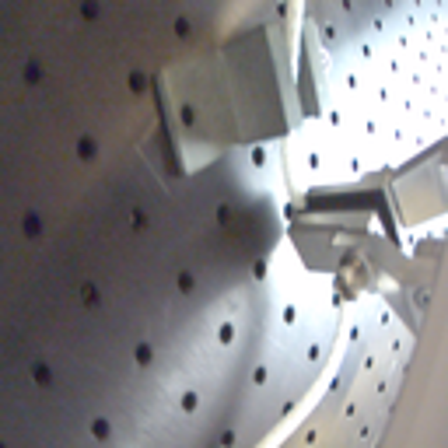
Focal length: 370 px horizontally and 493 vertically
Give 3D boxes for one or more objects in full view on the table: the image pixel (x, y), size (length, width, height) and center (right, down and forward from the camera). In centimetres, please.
gray metal bracket: [243, 92], [5.4, 2.9, 2.8], [0.8, -3.5, 12.7] cm

